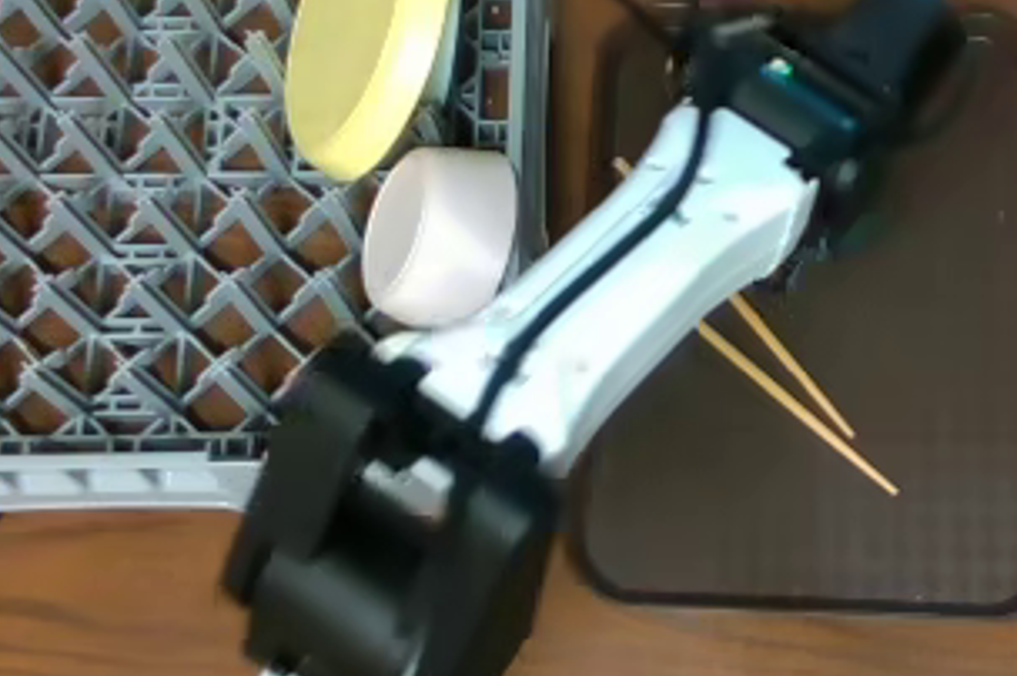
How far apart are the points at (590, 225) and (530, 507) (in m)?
0.12
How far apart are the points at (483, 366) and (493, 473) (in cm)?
4.2
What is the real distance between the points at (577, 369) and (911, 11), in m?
0.26
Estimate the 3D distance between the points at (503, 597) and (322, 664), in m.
0.08
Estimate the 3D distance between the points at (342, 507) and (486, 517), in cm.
7.8
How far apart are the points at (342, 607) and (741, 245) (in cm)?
19.3
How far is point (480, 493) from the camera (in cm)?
46.7
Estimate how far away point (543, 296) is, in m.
0.52
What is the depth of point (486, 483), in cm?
46.8
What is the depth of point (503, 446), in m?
0.48
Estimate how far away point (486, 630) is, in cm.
49.0
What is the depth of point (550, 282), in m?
0.53
